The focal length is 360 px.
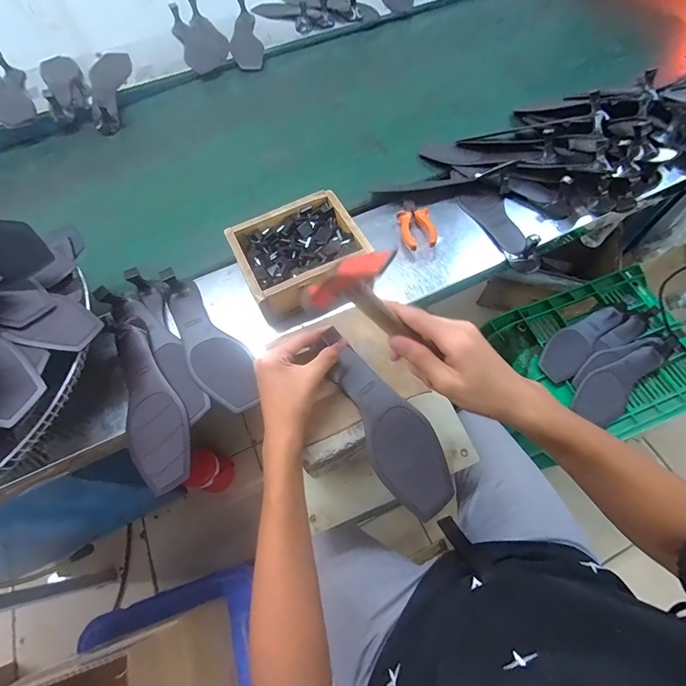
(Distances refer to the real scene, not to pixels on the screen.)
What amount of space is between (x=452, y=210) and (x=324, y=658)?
0.625m

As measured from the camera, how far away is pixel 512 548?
0.475 metres

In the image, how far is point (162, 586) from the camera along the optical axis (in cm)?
104.2

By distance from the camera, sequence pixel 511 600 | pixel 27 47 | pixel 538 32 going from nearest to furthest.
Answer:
pixel 511 600
pixel 538 32
pixel 27 47

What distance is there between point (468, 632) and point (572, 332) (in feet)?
1.908

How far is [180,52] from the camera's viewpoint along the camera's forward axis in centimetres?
86.3

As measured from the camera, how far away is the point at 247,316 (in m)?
0.546

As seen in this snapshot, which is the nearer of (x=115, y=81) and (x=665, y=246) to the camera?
(x=115, y=81)

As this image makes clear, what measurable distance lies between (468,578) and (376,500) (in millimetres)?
144

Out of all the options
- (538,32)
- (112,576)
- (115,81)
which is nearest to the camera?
(115,81)

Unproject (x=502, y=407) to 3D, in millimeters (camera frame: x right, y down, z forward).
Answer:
(138, 56, 313)

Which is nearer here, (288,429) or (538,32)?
(288,429)

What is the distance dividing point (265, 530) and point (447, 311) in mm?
1259

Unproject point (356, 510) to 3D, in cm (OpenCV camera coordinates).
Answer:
(1.9, 23.9, 51.4)

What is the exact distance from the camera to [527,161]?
0.612 metres

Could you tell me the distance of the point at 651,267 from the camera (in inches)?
51.63

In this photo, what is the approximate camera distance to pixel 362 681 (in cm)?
43.7

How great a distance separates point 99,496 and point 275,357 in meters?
1.050

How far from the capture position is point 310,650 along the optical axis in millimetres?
319

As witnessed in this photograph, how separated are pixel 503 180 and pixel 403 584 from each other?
2.133ft

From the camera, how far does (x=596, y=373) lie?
0.689m

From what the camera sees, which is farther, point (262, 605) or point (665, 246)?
point (665, 246)

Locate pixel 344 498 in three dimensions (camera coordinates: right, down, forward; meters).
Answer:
(0.002, 0.228, 0.531)
